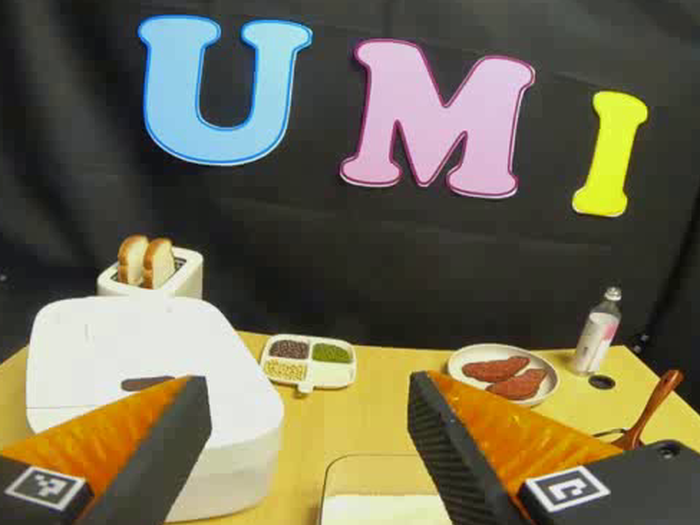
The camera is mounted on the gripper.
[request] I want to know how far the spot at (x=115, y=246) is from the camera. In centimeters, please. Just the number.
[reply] 81.5
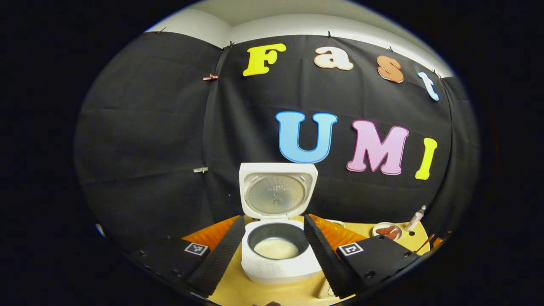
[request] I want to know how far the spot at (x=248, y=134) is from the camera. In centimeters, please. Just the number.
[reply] 79.9
